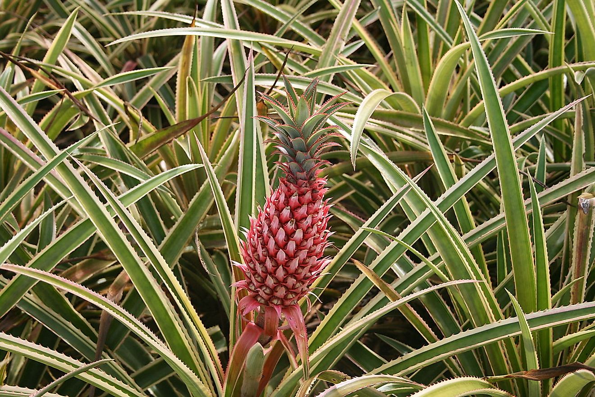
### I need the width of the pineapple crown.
about 3.6 inches

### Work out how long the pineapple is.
about 11.7 inches

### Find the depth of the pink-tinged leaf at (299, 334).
about 39.0 inches

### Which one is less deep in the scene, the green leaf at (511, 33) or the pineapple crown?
the pineapple crown

